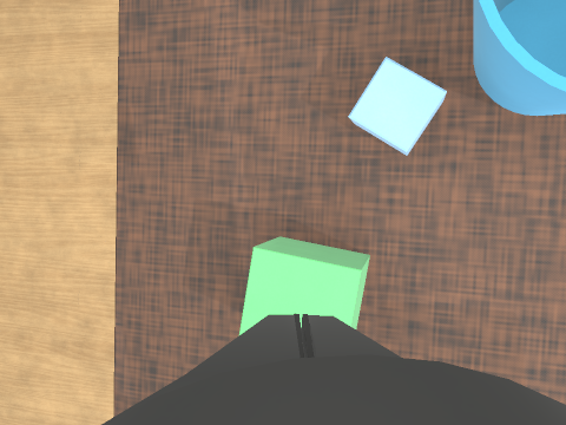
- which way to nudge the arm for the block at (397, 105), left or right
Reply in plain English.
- Horizontally, the block at (397, 105) is offset from the gripper to the right.
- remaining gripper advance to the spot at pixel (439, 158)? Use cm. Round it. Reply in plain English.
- Looking down the gripper's axis, the fingertips are behind the spot at pixel (439, 158) by 12 centimetres.
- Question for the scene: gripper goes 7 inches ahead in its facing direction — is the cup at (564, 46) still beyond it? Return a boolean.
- False
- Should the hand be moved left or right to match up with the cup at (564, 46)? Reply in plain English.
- Horizontally, the cup at (564, 46) is offset from the gripper to the right.
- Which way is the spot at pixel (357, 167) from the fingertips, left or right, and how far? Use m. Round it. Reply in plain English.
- The off-center distance of the spot at pixel (357, 167) from the gripper centerline is 0.04 metres right.
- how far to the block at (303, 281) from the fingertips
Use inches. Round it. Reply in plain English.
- The straight-line distance between the gripper tips and the block at (303, 281) is 3 inches.
